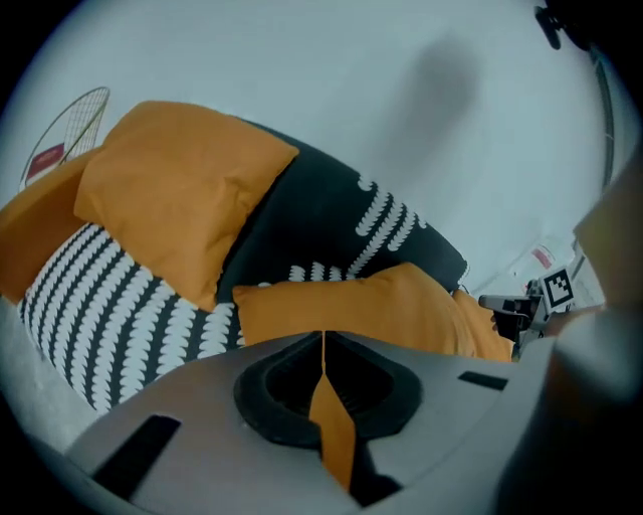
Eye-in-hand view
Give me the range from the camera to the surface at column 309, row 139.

It's about 35.8 cm away.

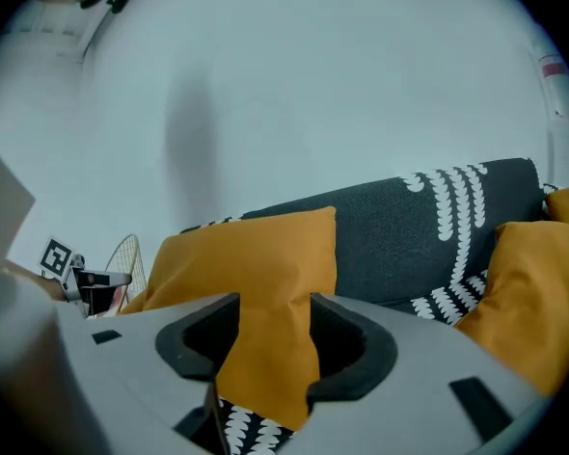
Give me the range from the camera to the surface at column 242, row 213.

It's about 41.9 cm away.

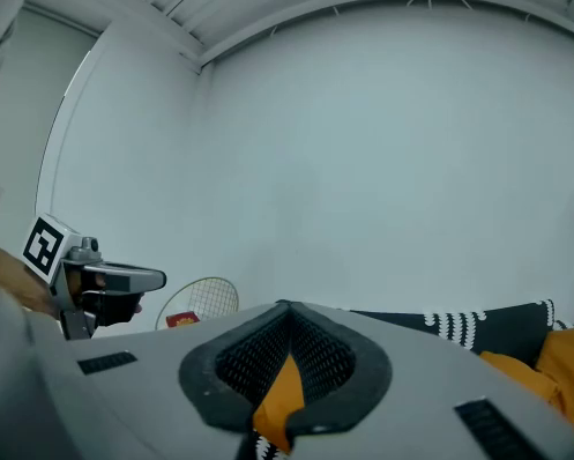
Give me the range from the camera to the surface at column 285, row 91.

It's about 93.3 cm away.

